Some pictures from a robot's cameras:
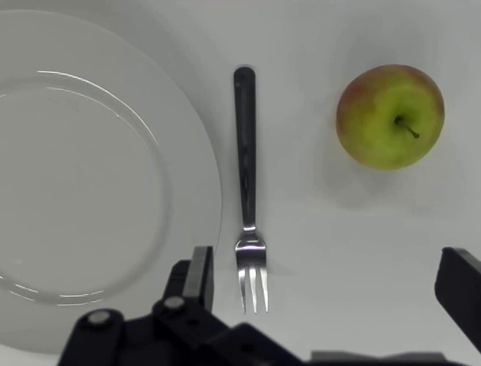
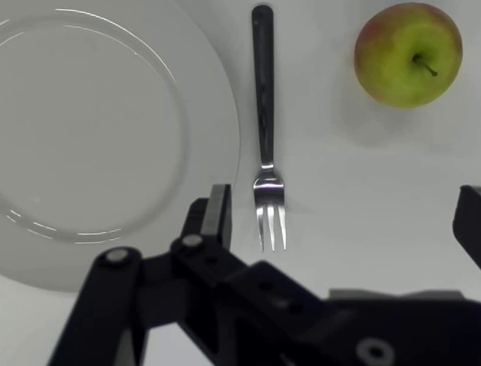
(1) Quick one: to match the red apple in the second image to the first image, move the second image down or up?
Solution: Down.
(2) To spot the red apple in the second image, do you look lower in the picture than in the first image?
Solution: No.
